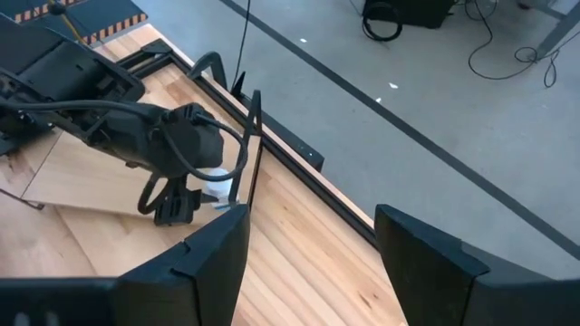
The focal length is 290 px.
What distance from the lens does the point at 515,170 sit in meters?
1.653

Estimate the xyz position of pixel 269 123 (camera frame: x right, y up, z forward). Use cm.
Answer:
(-6.8, 15.7, 114.5)

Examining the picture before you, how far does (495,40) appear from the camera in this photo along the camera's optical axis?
2208mm

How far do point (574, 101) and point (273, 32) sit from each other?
2091mm

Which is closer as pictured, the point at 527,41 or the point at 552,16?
the point at 527,41

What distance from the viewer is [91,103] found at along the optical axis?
26.1 centimetres

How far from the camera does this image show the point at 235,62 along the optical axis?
200.5 cm

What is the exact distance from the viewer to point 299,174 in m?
0.609

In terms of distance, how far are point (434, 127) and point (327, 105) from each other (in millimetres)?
663

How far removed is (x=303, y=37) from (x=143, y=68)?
1653mm

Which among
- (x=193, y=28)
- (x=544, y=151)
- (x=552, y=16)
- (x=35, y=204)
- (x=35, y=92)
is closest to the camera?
(x=35, y=92)

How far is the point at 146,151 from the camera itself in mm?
273

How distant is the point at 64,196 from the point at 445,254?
0.637 meters

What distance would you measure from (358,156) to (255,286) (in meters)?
1.271

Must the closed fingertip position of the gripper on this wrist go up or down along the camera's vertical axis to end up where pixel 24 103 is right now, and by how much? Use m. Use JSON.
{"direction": "up", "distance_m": 0.071}

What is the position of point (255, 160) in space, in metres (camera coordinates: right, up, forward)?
(-0.063, 0.006, 0.581)

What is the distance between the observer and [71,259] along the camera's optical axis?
1.691 feet

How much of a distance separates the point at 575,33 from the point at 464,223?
2019 mm

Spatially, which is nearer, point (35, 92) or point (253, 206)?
point (35, 92)

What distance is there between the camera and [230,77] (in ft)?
6.341

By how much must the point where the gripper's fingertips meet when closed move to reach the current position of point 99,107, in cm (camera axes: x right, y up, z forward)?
(-18.1, 7.0, 15.6)

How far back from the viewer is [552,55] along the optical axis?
7.065ft

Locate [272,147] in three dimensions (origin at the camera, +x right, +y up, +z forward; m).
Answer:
(-0.032, 0.036, 0.639)

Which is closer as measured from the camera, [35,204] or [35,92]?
[35,92]

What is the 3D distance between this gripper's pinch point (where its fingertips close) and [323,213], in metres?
0.479

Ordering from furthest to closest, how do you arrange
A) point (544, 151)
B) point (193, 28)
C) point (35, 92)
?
point (193, 28) → point (544, 151) → point (35, 92)

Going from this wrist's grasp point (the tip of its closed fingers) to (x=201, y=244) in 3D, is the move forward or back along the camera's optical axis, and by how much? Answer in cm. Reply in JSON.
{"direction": "back", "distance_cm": 3.6}
